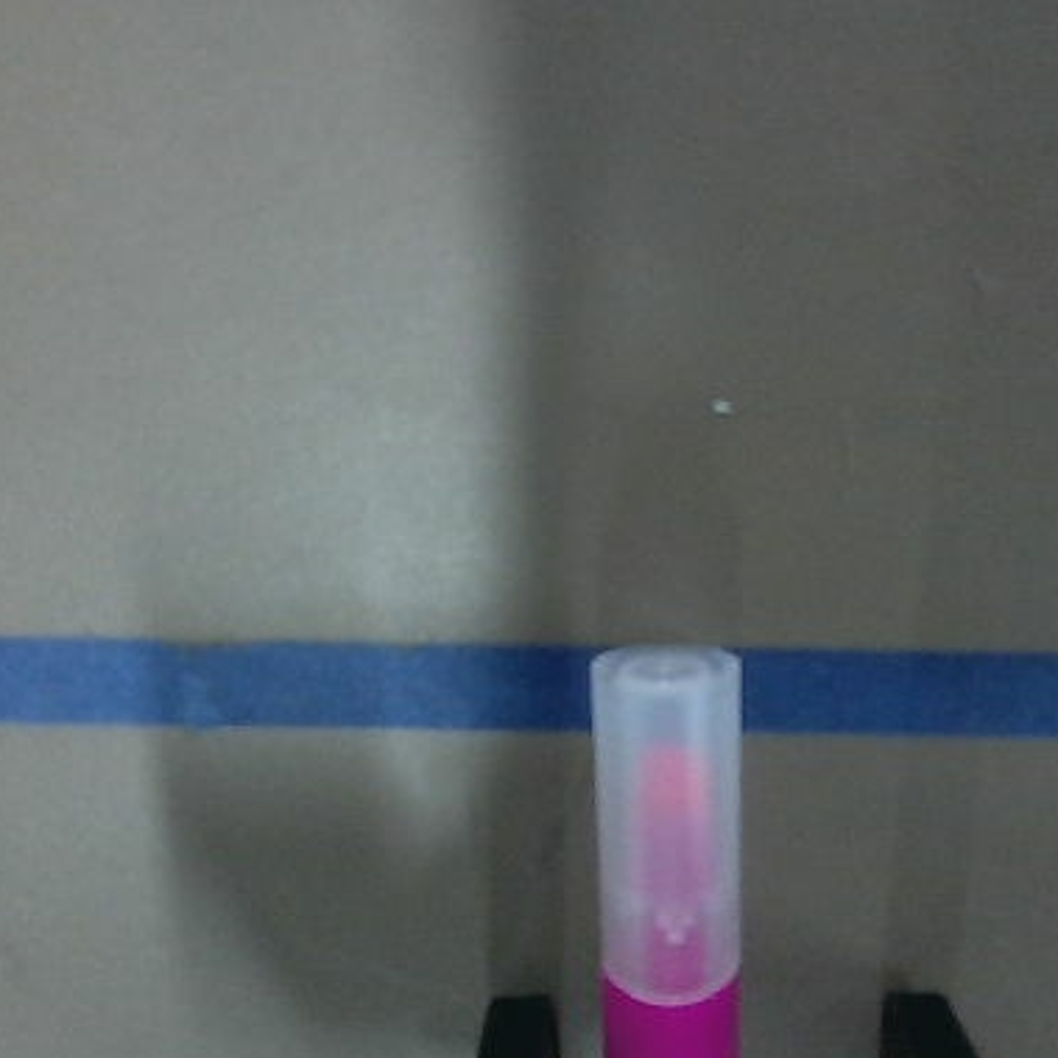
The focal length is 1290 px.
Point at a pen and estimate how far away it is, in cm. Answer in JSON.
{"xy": [660, 699], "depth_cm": 13.4}
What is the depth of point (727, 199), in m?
0.133
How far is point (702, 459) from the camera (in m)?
0.139
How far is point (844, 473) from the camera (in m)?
0.139
